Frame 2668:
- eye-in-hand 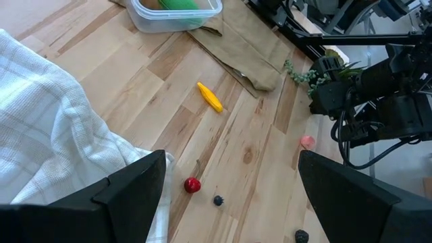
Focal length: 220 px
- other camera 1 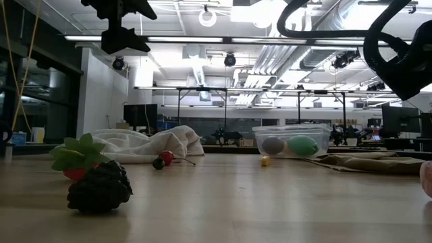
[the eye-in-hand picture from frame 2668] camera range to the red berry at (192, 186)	31 cm
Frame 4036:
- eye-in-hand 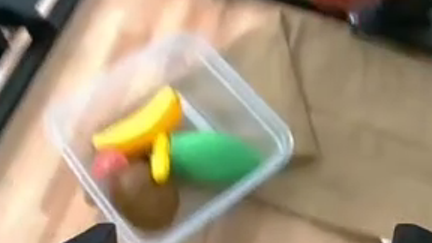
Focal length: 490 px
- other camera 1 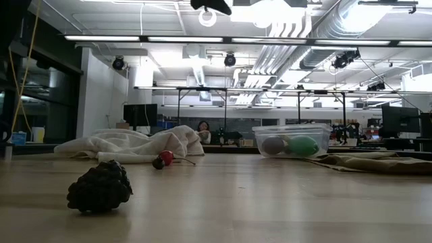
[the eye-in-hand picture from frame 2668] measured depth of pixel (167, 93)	37 cm
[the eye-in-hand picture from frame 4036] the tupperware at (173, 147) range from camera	44 cm
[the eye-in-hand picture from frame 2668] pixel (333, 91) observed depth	44 cm
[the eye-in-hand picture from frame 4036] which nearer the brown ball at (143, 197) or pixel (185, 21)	the brown ball at (143, 197)
